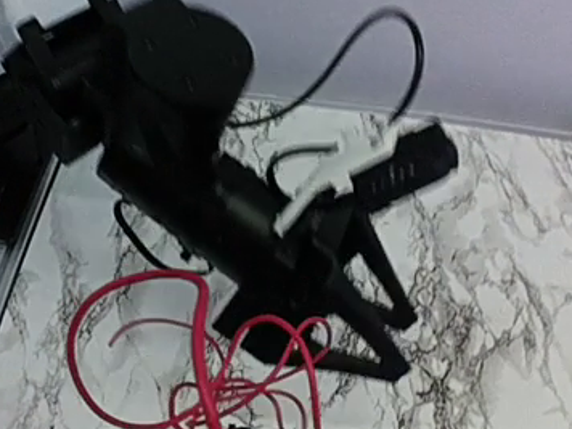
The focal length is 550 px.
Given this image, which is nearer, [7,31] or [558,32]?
[7,31]

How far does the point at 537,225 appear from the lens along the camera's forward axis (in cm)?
59.5

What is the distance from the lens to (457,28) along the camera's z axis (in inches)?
25.67

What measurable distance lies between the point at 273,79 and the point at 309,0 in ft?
0.410

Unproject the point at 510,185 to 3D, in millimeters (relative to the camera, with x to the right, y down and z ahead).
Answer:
(270, -31, 632)

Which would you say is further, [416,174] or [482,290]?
[482,290]

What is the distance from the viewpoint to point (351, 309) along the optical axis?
270mm

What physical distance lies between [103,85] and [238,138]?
363 mm

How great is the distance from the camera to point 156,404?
16.53 inches

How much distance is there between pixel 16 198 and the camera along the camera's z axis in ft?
1.677

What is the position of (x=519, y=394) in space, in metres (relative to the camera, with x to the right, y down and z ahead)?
(0.216, 0.165, 0.463)

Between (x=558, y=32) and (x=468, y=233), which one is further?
(x=558, y=32)

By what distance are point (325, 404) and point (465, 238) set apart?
0.786 feet

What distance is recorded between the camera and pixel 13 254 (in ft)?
1.591

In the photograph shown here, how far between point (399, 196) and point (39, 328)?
0.340m

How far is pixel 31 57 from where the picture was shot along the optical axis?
26.6cm

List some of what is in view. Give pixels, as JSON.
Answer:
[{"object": "pinched red cable", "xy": [208, 346]}]

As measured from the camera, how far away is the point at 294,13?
2.102ft
